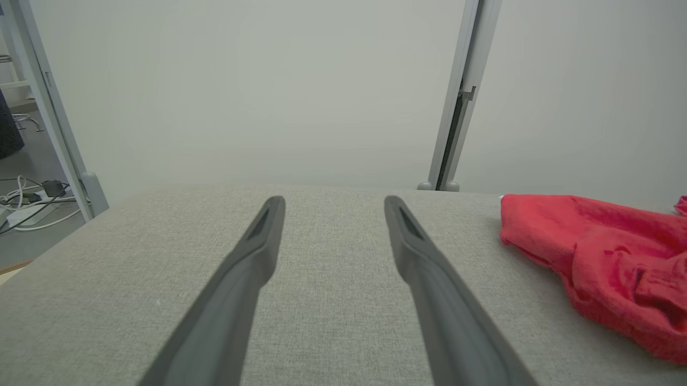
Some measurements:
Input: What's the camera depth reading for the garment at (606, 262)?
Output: 20.1 centimeters
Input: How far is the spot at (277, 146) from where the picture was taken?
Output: 70.3 centimeters
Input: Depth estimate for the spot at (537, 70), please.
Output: 62.1 centimeters
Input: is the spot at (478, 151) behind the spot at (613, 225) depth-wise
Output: yep
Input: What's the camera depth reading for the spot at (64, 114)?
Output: 65.7 centimeters
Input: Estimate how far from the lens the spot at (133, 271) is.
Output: 25.5 centimeters
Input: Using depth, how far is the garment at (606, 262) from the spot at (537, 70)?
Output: 60.0 centimeters
